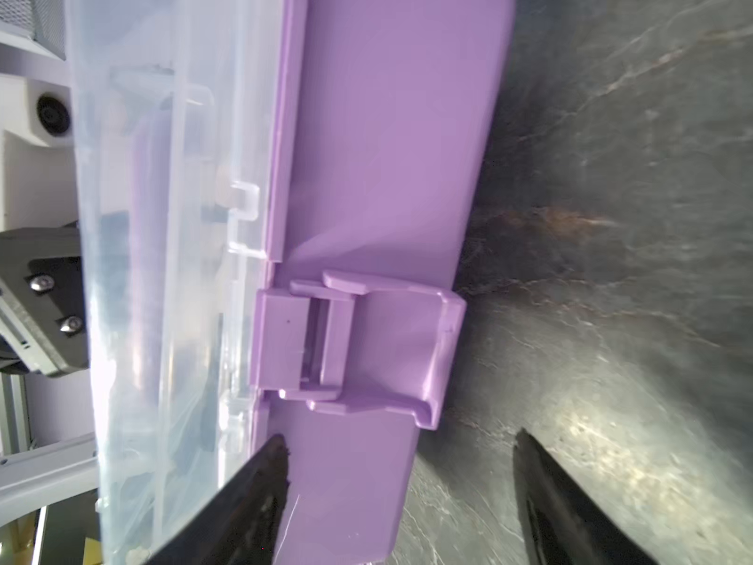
**tcp to the purple toolbox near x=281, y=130 along the approach axis, how far**
2.7 cm.

**What's the horizontal offset of the purple toolbox from the tool tip in this view?**
Left: 3.1 cm.

**Looking at the wrist feed, should the fingers be moved up or down to point at the purple toolbox?**
Up.

